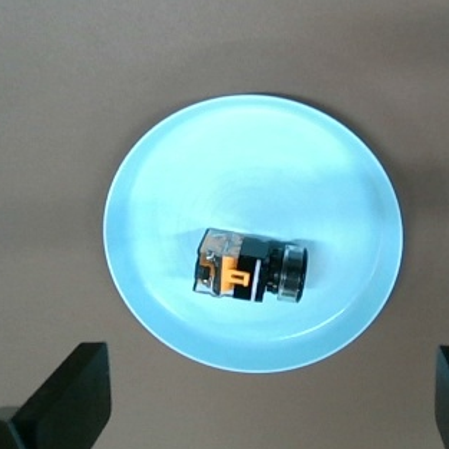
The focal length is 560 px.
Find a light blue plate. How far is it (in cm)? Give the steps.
Position in the image: (260, 165)
Opposite edges: (104, 233), (402, 233)
Span in the image = 402 - 104 = 298 px
Real span: about 18.6 cm
Depth = focal length * real span / span in the image = 560 * 18.6 / 298 = 35.0 cm
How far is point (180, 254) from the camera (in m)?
0.364
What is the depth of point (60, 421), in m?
0.122
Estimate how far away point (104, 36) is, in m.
0.331
